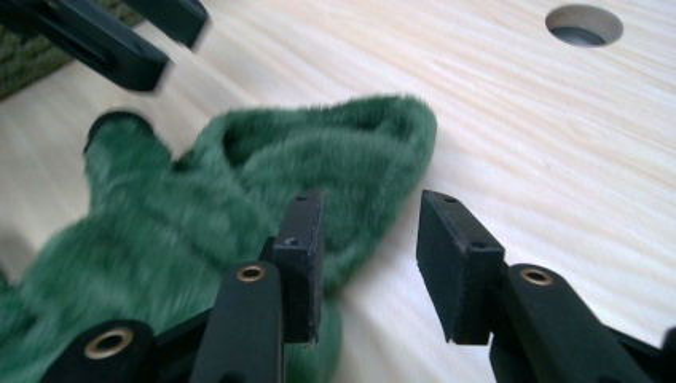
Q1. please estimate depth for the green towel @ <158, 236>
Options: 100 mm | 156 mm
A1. 156 mm

